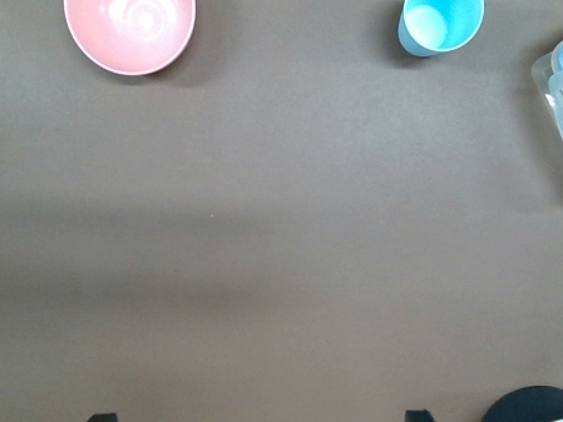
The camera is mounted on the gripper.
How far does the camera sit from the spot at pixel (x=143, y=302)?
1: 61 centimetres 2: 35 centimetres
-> 1: 61 centimetres
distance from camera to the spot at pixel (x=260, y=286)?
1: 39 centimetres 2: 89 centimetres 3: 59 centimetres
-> 3: 59 centimetres
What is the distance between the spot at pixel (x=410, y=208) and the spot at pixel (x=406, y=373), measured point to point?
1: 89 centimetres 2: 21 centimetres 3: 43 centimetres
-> 2: 21 centimetres
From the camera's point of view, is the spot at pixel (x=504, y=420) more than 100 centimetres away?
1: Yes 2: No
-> 2: No
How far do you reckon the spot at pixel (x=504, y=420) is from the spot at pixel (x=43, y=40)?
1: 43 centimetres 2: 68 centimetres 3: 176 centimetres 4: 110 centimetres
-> 2: 68 centimetres
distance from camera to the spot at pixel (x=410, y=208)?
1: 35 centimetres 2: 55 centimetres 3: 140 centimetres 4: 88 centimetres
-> 2: 55 centimetres
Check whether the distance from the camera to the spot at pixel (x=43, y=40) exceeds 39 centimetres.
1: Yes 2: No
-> 1: Yes
